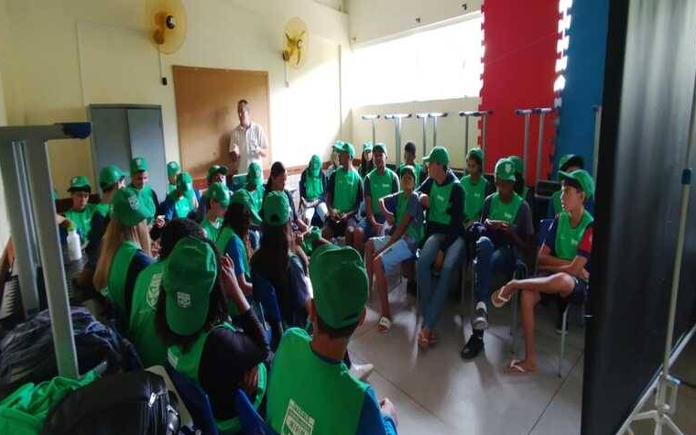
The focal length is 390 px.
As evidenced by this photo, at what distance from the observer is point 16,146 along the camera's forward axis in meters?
1.43

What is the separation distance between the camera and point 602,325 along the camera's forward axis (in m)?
0.90

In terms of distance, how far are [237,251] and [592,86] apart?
3878mm

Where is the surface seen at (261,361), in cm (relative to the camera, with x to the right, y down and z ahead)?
(-28, 47, 129)

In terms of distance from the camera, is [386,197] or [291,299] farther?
[386,197]

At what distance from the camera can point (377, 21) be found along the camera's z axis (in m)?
6.60

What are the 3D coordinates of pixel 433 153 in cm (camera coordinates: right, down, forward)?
(70, -52, 322)

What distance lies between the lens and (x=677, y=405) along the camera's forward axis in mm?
2088

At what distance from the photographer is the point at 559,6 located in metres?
4.15

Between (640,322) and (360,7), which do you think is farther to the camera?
(360,7)

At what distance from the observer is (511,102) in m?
4.81

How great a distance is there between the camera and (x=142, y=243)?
1.93 meters

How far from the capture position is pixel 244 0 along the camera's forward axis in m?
5.60

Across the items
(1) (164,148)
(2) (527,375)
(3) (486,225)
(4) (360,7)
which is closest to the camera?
(2) (527,375)

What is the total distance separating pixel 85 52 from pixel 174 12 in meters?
1.10

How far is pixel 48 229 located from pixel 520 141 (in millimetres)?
4864

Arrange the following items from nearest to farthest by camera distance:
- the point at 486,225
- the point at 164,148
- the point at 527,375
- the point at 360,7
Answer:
the point at 527,375 → the point at 486,225 → the point at 164,148 → the point at 360,7

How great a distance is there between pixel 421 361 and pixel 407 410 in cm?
47

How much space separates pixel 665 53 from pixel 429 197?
2.32m

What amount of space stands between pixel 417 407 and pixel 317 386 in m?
1.41

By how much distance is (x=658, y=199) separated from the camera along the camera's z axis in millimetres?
1059

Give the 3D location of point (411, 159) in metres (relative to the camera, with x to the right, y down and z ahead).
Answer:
(0.72, -0.65, 4.46)

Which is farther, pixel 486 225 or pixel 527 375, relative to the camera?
pixel 486 225
